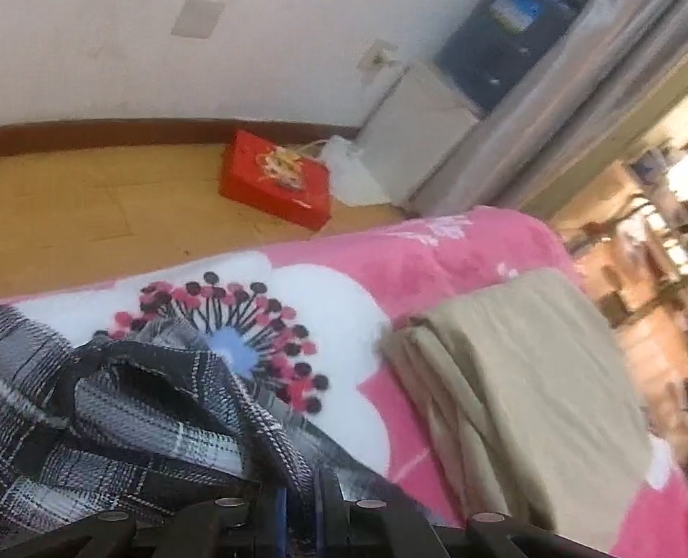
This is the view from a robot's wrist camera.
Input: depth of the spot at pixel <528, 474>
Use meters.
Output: 0.27 m
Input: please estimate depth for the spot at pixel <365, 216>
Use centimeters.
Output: 130 cm
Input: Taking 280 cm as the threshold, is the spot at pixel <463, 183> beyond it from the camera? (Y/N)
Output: N
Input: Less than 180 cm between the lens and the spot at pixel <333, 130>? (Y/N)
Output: Y
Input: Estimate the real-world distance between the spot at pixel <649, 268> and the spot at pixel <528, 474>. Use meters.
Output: 2.68 m
